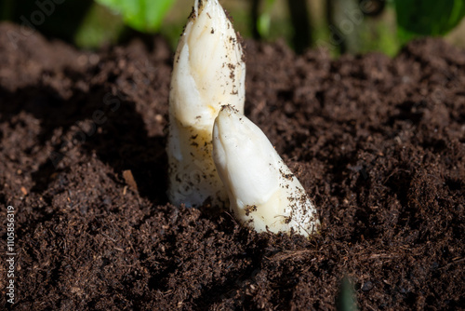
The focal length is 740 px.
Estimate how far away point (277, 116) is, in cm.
28.8
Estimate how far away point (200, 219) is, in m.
0.24
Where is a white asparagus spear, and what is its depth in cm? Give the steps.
Location: (259, 178)
Edges: (217, 117), (306, 236)
Apparent span = √((306 - 217)² + (236 - 117)²) = 149 px
Real span ≈ 4.4 cm
Distance from the camera = focal length · real span / apparent span = 740 · 4.4 / 149 = 21.9 cm
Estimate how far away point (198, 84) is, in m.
0.23
